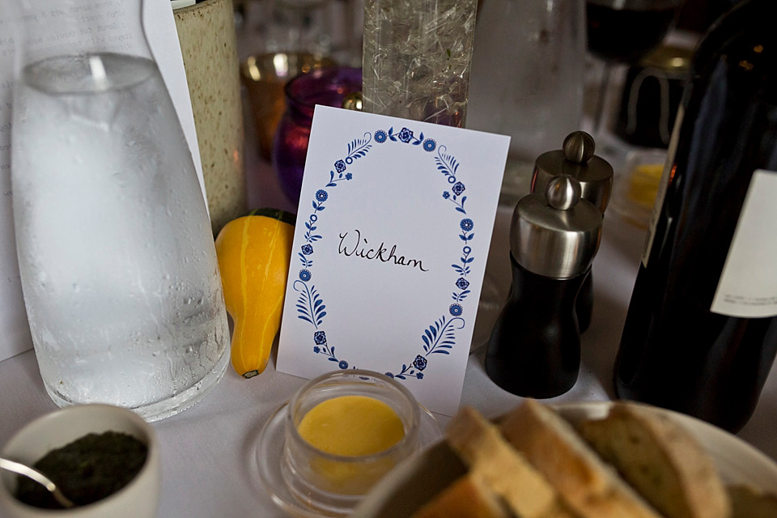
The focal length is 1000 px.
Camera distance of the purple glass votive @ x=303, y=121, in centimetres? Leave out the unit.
64.0

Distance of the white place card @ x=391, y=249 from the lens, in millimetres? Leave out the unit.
531

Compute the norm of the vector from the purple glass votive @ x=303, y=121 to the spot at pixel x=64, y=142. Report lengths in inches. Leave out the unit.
7.8

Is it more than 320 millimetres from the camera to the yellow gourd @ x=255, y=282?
Yes.

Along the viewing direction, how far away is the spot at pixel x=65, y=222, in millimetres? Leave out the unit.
478

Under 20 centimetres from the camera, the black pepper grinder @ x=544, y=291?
No.

